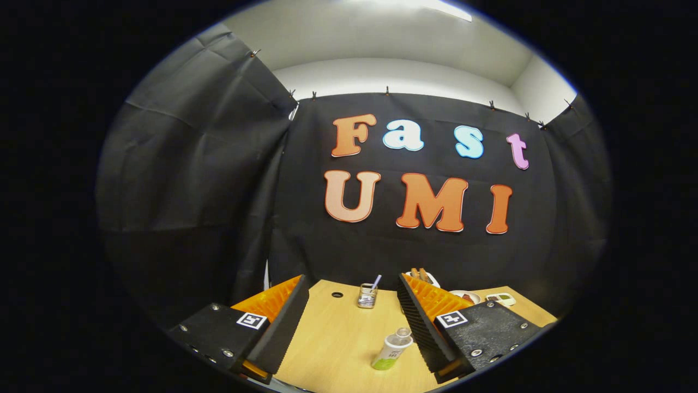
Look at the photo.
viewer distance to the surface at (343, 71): 128.1cm.
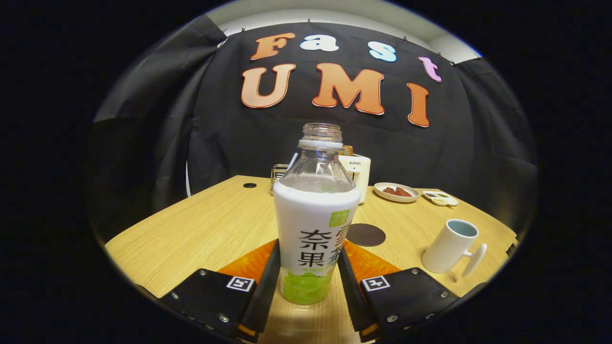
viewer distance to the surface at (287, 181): 9.5cm.
